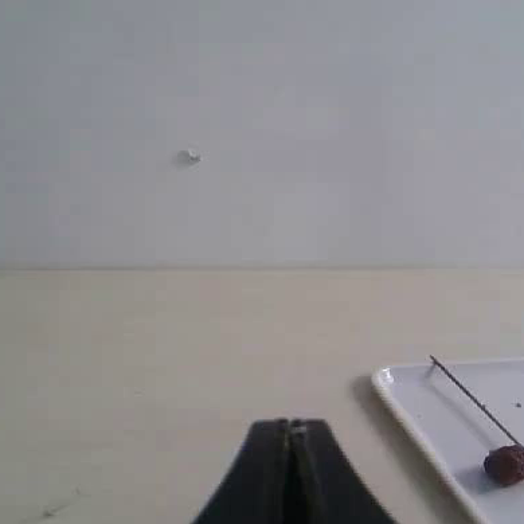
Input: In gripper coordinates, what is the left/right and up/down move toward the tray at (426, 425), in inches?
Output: right 4.3 inches and down 7.9 inches
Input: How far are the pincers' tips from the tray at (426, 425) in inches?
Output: 16.1 inches
